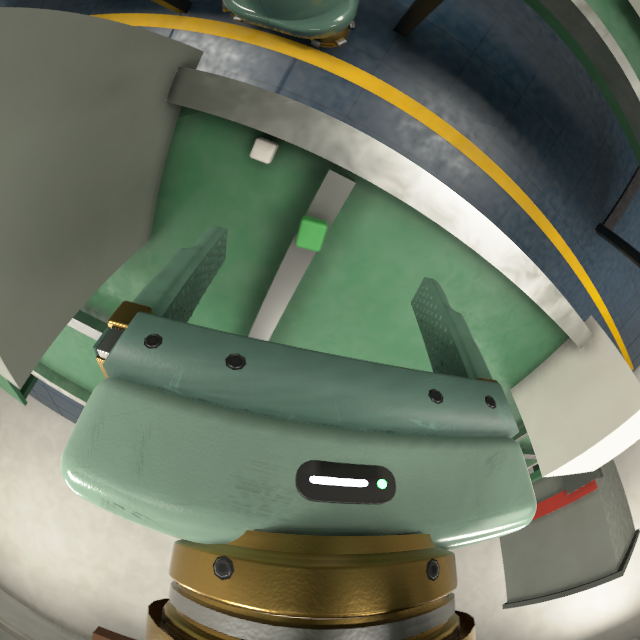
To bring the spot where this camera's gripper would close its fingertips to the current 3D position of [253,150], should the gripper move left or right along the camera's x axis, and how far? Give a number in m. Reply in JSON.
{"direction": "left", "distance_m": 0.090}

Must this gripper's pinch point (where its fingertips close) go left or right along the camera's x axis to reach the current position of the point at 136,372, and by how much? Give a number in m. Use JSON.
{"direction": "left", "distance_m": 0.042}

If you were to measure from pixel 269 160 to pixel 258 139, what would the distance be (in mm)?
33

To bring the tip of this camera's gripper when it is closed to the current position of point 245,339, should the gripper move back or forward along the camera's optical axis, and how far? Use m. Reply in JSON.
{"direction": "back", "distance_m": 0.084}

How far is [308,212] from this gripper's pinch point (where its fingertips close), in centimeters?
21.7

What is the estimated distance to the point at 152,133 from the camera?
9.93 inches

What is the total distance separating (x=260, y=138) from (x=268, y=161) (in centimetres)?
3.4

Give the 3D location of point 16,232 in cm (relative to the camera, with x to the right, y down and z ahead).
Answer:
(-23.9, -6.9, 11.7)

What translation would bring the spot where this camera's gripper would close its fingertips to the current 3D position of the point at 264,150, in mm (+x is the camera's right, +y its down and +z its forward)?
(-75, -189, 161)

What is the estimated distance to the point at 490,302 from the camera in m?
0.474

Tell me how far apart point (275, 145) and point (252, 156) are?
3.4 centimetres

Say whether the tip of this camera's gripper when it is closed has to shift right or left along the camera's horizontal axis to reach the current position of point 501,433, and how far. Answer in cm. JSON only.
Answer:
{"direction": "right", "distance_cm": 4.7}

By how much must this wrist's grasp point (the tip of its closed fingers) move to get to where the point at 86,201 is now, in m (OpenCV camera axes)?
(-0.244, -0.093, 0.049)

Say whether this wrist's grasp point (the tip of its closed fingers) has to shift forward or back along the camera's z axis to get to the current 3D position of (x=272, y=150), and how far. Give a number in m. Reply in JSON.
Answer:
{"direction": "forward", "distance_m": 0.161}

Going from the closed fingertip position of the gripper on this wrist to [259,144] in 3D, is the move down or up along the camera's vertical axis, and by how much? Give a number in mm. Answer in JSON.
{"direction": "up", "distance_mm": 196}

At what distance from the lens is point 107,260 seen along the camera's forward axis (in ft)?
0.968

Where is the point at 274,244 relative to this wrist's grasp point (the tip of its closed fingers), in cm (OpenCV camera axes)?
(-7.4, -8.8, 27.2)

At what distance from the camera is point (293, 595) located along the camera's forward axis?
0.077 feet

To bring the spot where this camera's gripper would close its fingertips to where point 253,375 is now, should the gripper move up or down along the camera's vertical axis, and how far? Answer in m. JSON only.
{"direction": "down", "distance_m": 0.041}

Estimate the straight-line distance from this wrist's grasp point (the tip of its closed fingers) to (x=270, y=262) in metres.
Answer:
0.312
